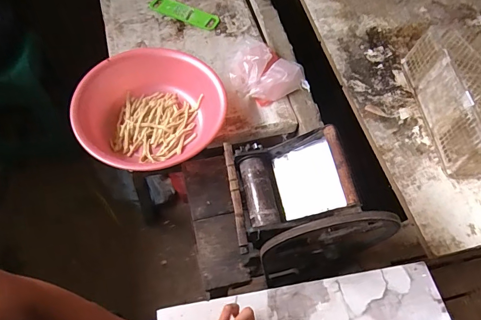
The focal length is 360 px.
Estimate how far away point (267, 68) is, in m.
1.18
